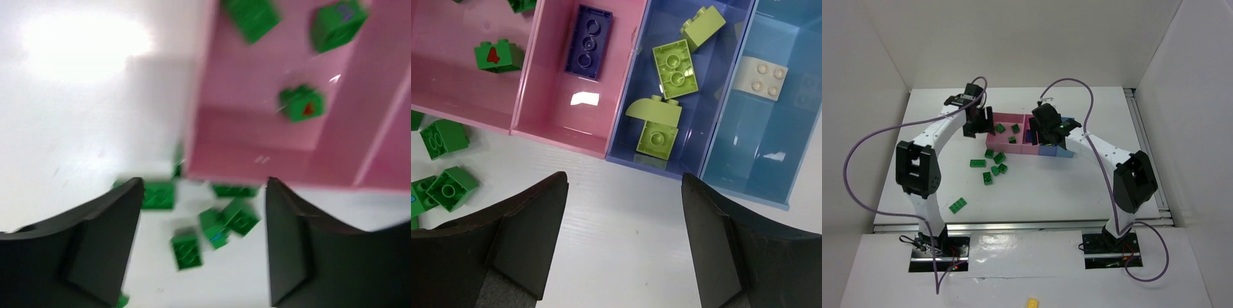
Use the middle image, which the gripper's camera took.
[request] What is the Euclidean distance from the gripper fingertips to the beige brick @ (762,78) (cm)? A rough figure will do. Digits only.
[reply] 18
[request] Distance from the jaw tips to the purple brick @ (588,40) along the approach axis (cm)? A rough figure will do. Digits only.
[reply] 15
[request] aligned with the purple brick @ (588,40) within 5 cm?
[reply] Yes.
